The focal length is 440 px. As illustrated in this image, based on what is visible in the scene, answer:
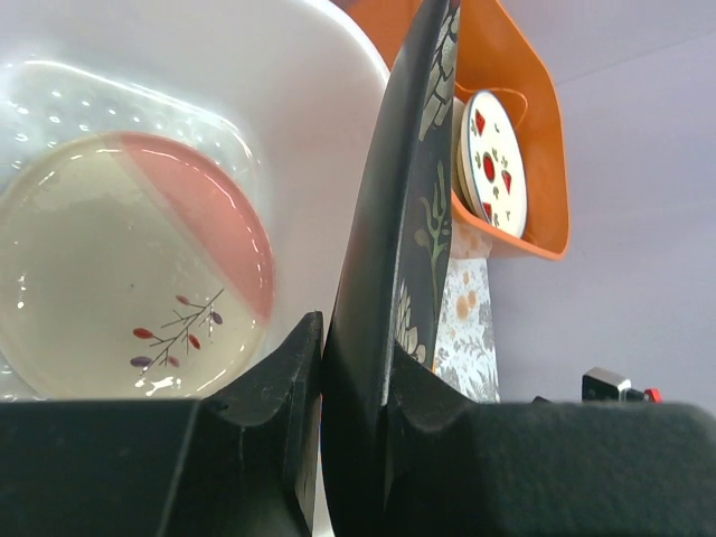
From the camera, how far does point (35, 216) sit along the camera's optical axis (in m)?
0.271

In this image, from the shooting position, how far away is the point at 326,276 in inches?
14.58

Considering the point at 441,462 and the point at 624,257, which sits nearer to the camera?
the point at 441,462

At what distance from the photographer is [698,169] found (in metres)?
0.627

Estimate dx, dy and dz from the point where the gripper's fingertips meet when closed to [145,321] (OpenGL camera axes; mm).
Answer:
(-145, -17, -164)

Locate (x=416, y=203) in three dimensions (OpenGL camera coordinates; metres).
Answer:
(0.021, 0.022, -0.137)

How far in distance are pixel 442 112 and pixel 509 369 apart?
76.3 cm

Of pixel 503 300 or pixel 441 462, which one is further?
pixel 503 300

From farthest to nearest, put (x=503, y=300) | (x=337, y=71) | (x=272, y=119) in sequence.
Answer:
1. (x=503, y=300)
2. (x=272, y=119)
3. (x=337, y=71)

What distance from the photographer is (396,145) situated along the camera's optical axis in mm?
117

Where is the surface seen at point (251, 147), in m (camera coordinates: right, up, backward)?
(-0.092, 0.117, -0.409)

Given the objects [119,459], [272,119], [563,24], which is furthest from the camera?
[563,24]

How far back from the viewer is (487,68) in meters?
0.590

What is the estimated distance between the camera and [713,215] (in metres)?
0.618

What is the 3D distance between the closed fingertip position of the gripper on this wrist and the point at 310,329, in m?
0.026

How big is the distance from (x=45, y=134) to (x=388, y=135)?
0.273m

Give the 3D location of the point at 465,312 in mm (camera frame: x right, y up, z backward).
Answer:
(190, -65, -714)

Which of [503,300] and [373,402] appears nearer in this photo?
[373,402]

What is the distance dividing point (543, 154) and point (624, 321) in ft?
0.982

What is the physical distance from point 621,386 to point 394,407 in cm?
47.4

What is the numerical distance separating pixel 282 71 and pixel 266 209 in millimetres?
123

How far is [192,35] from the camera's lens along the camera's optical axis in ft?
1.002

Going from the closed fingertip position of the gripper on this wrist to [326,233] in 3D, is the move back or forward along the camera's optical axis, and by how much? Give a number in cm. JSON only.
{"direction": "forward", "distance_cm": 22.4}

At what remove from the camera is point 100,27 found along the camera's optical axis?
0.947ft

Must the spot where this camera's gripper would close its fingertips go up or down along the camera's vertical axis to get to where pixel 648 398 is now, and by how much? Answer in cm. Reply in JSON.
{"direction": "down", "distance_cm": 11.0}

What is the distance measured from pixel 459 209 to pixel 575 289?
49.1 centimetres

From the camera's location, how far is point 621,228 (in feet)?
2.271
